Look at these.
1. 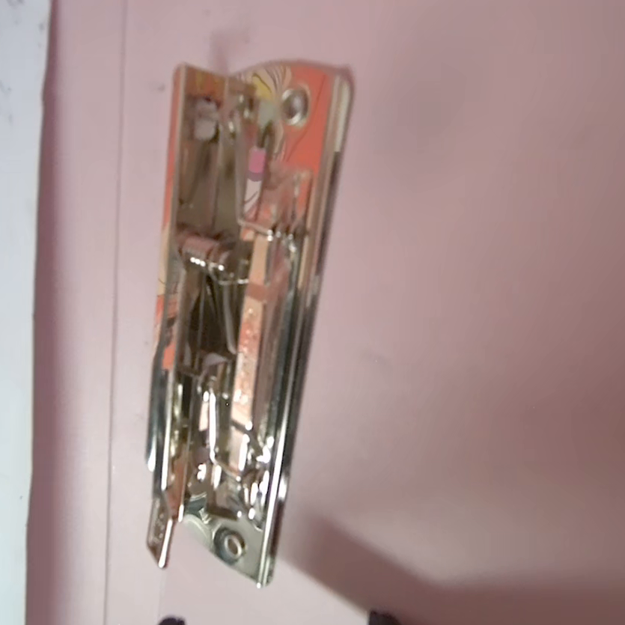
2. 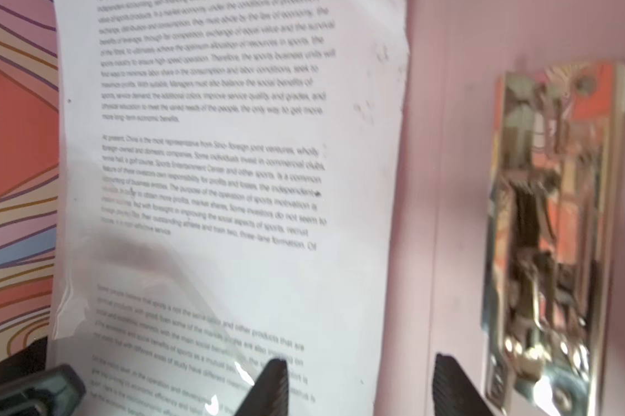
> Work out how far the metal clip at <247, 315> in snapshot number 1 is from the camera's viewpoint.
It's 10.1 cm away.
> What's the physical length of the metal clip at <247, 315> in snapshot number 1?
9.9 cm, roughly.
